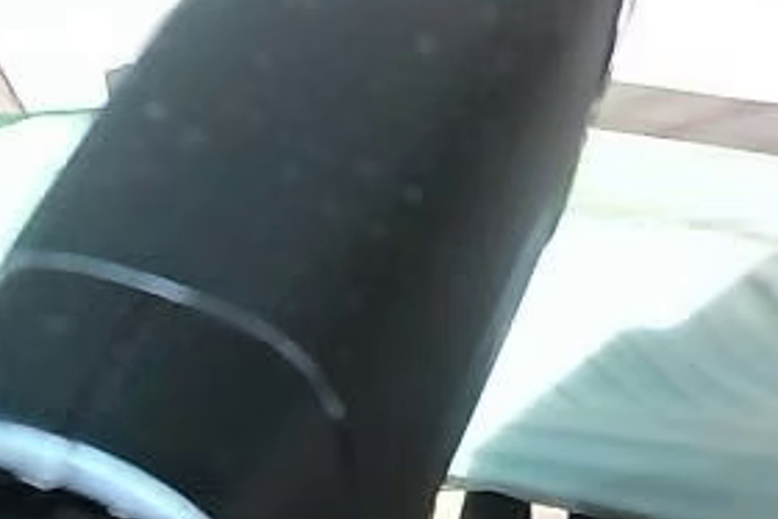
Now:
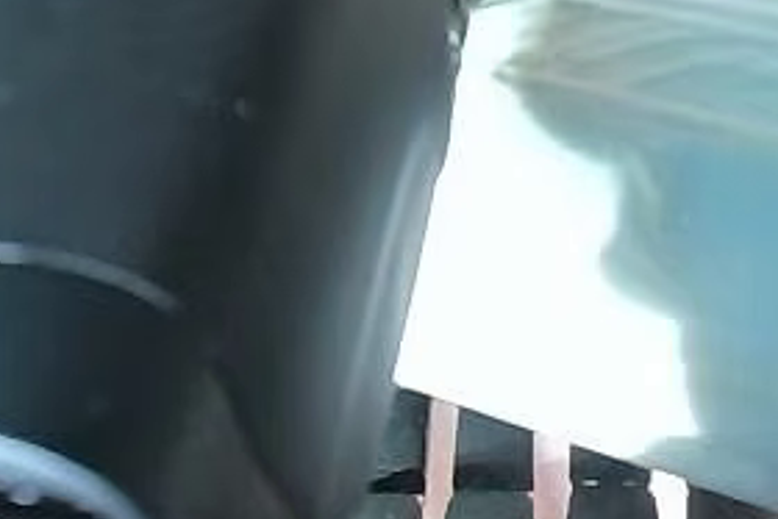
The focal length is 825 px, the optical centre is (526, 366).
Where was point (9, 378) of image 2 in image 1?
on the gripper
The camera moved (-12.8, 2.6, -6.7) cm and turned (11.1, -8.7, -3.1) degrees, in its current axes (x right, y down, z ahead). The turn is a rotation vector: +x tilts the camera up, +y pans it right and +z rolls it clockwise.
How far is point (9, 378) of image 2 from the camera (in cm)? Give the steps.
Match in image 1: it moves with the camera, so can't triangulate
Depth by eye: about 4.4 cm
